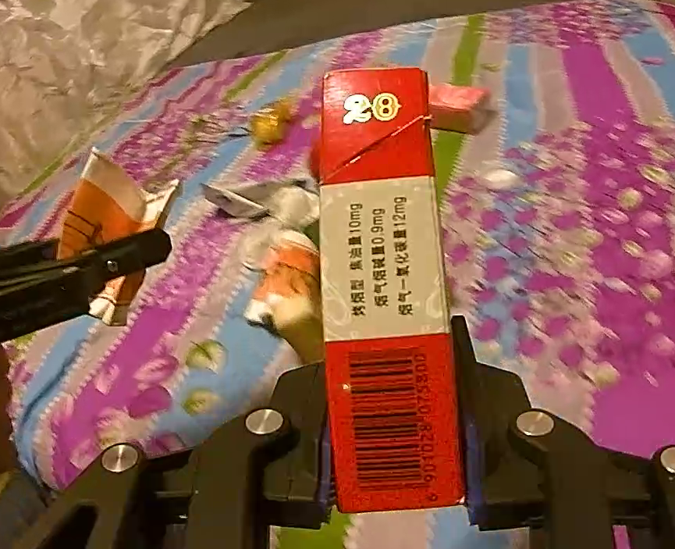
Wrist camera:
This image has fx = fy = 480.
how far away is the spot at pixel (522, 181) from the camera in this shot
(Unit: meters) Roughly 0.450 m
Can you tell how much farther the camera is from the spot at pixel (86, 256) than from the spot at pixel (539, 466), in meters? Roughly 0.129 m
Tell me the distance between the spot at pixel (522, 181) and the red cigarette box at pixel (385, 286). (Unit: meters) Roughly 0.417 m
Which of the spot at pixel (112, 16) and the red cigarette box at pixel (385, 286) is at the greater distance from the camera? The spot at pixel (112, 16)
